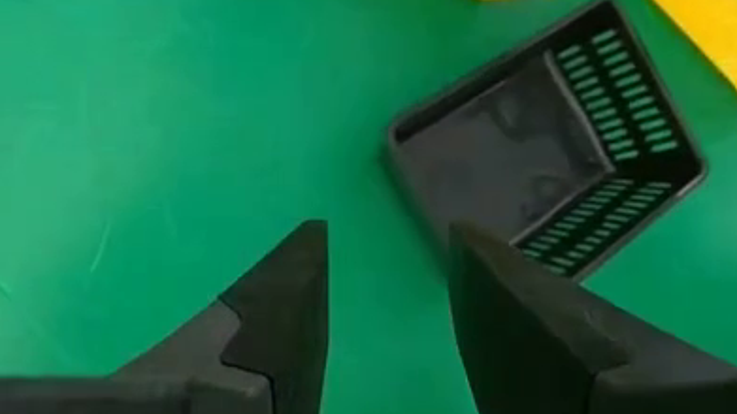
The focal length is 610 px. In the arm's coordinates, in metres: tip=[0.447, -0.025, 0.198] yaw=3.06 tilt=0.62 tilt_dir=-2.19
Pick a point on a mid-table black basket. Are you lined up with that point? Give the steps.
Mid-table black basket: at (543, 153)
Spot straight below the gripper: (211, 246)
Offset right in the picture ≈ 0.190 m
Offset up in the picture ≈ 0.054 m
Picture right, in the arm's axes = (cos(yaw), sin(yaw)) = (cos(3.06), sin(3.06)) = (-0.997, 0.082)
Picture up, in the arm's axes = (-sin(yaw), cos(yaw)) = (-0.082, -0.997)
Move = offset right × picture right + offset up × picture up = 0.190 × (-0.997, 0.082) + 0.054 × (-0.082, -0.997) = (-0.194, -0.038) m
New position = tip + move = (0.447, -0.025) + (-0.194, -0.038) = (0.253, -0.063) m
Distance to move = √((-0.194)² + (-0.038)²) = 0.198 m
Lined up (within 0.02 m)? 0.198 ≥ 0.02, so no
